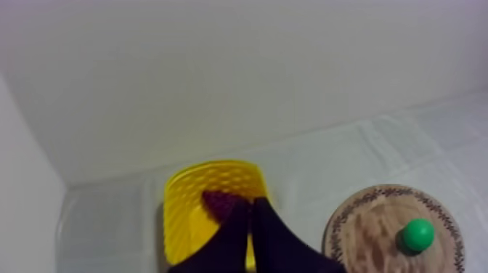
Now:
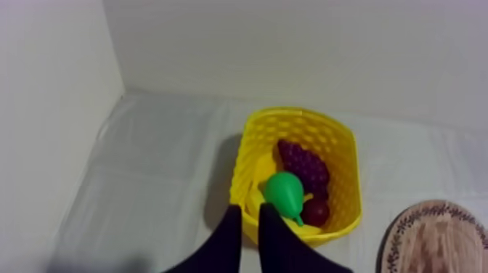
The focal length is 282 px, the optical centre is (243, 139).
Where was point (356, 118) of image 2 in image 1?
[268, 145]
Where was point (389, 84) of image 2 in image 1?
[286, 104]
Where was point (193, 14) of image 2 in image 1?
[96, 108]
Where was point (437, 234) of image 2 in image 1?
[376, 218]
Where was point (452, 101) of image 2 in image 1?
[354, 92]
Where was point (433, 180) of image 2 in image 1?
[357, 172]
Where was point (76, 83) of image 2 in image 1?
[23, 199]
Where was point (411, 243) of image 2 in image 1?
[351, 236]
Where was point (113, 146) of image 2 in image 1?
[71, 241]
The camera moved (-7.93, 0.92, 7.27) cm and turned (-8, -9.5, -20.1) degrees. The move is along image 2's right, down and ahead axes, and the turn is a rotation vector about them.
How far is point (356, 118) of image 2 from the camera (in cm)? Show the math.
In image 1: (268, 145)
Lens distortion: too large to triangulate
Depth by eye ~ 63.1 cm
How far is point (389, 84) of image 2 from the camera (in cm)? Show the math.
In image 1: (286, 104)
Lens distortion: too large to triangulate
Depth by eye ~ 58.0 cm
